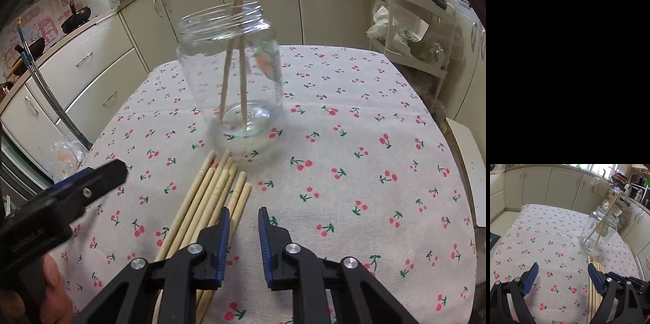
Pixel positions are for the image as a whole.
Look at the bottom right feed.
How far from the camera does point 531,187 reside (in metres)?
0.70

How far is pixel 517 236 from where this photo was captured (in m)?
0.17

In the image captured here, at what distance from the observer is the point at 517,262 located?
0.421 ft

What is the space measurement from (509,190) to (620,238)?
141.0 cm

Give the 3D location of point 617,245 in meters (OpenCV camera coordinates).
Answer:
(0.219, 0.007, 0.300)

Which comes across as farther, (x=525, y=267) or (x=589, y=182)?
(x=589, y=182)

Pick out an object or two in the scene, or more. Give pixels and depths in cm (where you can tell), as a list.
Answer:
- cherry-print cloth (544, 237): 20.1 cm
- glass jar (600, 233)

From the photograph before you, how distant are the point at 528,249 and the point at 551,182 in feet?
3.06

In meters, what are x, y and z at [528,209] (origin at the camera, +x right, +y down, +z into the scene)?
(-0.180, -0.151, 0.270)

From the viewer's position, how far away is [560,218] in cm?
29.2

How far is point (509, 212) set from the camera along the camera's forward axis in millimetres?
881

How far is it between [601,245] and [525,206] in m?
0.38

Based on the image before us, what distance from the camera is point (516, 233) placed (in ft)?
0.57

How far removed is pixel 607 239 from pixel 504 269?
10.18 inches

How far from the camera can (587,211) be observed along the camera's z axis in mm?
978

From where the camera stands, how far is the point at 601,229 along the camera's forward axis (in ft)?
0.55

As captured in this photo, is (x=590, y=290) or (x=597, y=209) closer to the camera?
(x=590, y=290)

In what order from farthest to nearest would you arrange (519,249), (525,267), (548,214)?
1. (548,214)
2. (519,249)
3. (525,267)
